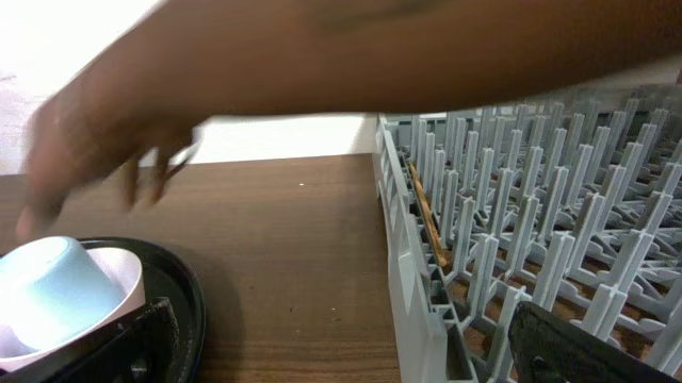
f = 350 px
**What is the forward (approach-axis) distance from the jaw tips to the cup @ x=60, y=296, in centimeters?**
15.3 centimeters

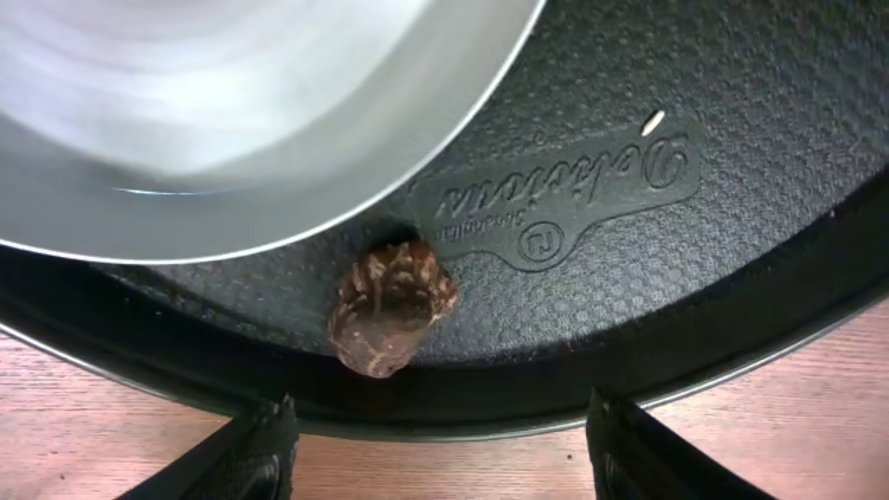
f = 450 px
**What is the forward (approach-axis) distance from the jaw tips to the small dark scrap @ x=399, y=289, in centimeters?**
3.8 centimeters

